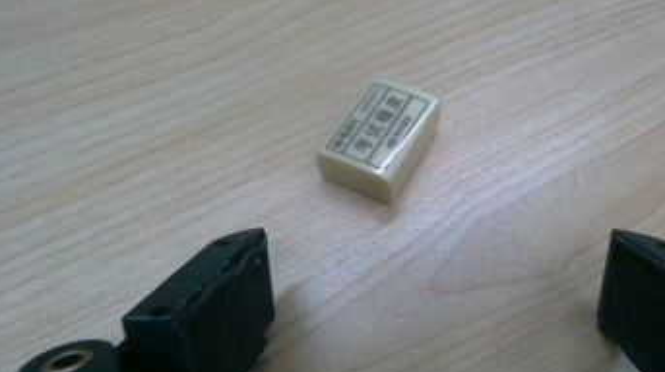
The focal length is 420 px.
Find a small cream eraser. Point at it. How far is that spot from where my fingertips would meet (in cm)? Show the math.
Where the fingertips would meet: pixel (433, 252), depth ≈ 11.2 cm
Small cream eraser: pixel (371, 152), depth ≈ 11.1 cm
Ahead = object depth − fingertip depth = 11.1 − 11.2 = -0.1 cm
Right of the fingertips ≈ -1.7 cm
Down from the fingertips ≈ -2.7 cm
Total distance = √(ahead² + right² + down²) = √((-0.1)² + (-1.7)² + (-2.7)²) = 3.2 cm
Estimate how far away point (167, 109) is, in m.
0.135
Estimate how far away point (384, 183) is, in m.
0.109
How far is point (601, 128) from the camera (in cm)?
13.2
